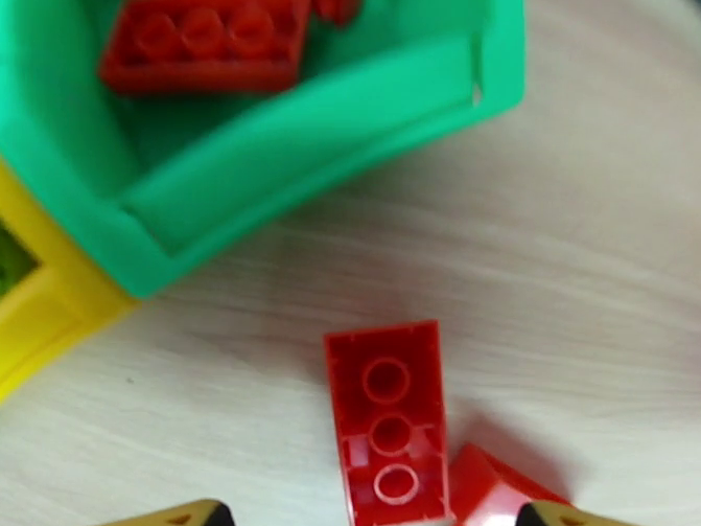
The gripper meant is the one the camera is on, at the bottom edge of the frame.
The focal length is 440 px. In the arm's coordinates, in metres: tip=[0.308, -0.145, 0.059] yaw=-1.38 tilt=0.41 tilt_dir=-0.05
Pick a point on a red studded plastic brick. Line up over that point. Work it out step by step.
Red studded plastic brick: at (387, 388)
Spot straight below the gripper: (366, 463)
Error right in the image: about 0.006 m
Error up in the image: about 0.022 m
Image right, in the arm's axes = (cos(yaw), sin(yaw)) = (cos(-1.38), sin(-1.38)) = (0.190, -0.982)
Image up, in the arm's axes = (-sin(yaw), cos(yaw)) = (0.982, 0.190)
Move = error right * image right + error up * image up = 0.006 * (0.190, -0.982) + 0.022 * (0.982, 0.190) = (0.023, -0.002) m
New position = tip + move = (0.308, -0.145) + (0.023, -0.002) = (0.331, -0.147) m
Distance to move = sqrt(0.023^2 + (-0.002)^2) = 0.023 m
Lined up before the move (within 0.02 m)? 0.023 >= 0.02, so no
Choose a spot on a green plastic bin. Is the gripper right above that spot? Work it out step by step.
Green plastic bin: at (154, 183)
Spot straight below the gripper: (366, 463)
Error right in the image: about -0.050 m
Error up in the image: about 0.075 m
Image right, in the arm's axes = (cos(yaw), sin(yaw)) = (cos(-1.38), sin(-1.38)) = (0.190, -0.982)
Image up, in the arm's axes = (-sin(yaw), cos(yaw)) = (0.982, 0.190)
Move = error right * image right + error up * image up = -0.050 * (0.190, -0.982) + 0.075 * (0.982, 0.190) = (0.064, 0.063) m
New position = tip + move = (0.308, -0.145) + (0.064, 0.063) = (0.372, -0.082) m
Distance to move = sqrt(0.064^2 + 0.063^2) = 0.090 m
Lined up (within 0.02 m)? 0.090 >= 0.02, so no
